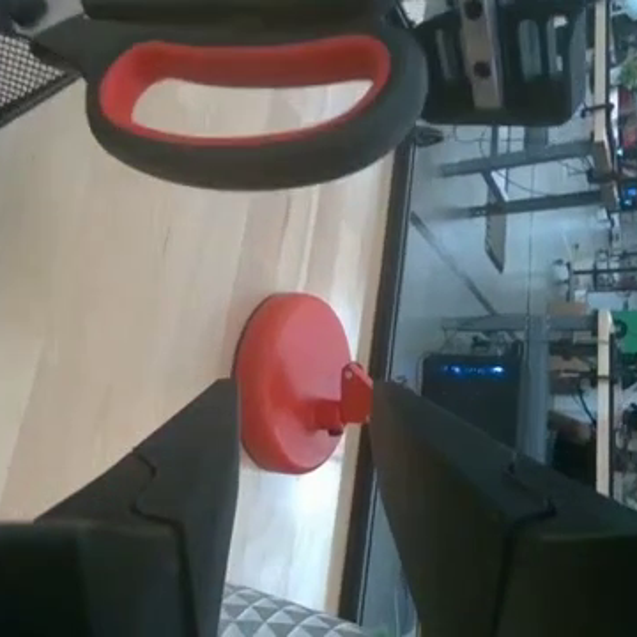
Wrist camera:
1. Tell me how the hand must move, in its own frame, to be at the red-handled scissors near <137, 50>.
Left 3.9cm; up 6.7cm; forward 4.7cm.
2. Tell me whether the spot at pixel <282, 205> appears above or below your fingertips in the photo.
Above.
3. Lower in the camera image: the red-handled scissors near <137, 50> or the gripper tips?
The gripper tips.
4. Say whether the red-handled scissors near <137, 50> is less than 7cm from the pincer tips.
No.
